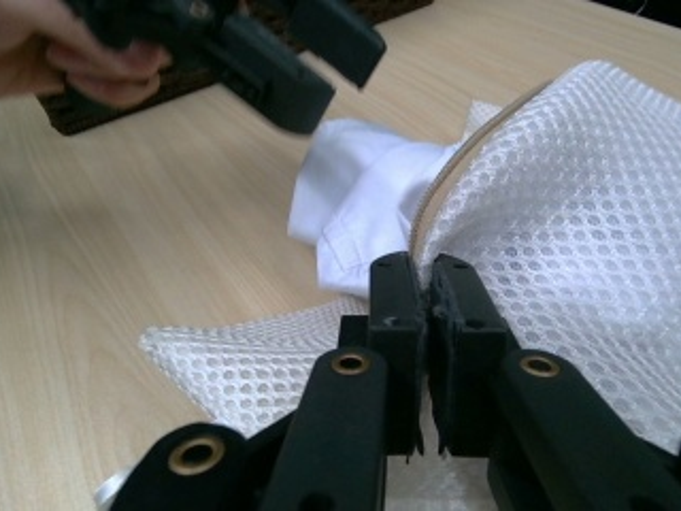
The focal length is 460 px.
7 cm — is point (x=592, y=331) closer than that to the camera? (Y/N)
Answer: N.
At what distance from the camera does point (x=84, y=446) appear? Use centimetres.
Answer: 19.8 cm.
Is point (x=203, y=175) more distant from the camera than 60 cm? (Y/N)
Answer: N.
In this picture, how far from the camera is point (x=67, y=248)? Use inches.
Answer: 10.9 in.
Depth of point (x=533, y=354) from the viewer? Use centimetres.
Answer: 6.9 cm.
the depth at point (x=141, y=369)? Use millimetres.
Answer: 219 mm.
